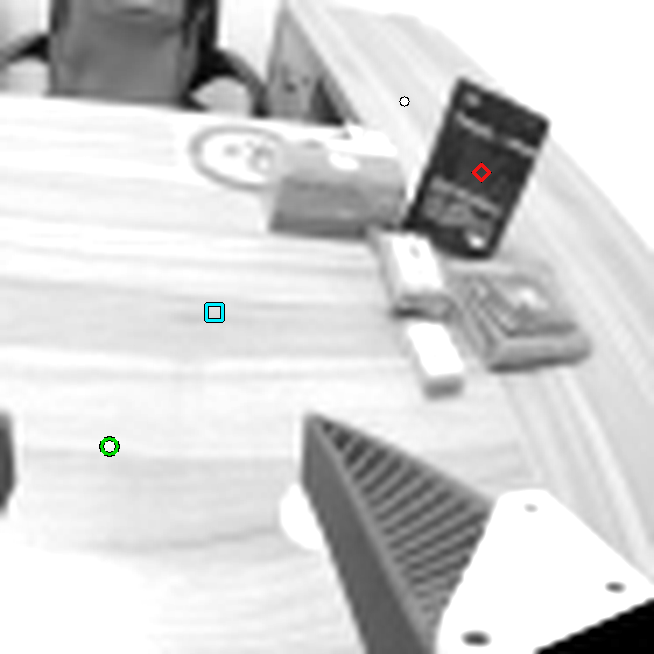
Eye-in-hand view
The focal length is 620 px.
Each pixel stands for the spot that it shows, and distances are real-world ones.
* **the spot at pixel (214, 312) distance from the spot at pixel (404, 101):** 67.5 cm
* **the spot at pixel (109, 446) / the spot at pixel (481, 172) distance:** 49.0 cm
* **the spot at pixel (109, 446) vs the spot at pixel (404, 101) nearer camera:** the spot at pixel (109, 446)
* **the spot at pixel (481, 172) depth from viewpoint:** 67.5 cm
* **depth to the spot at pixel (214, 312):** 55.5 cm
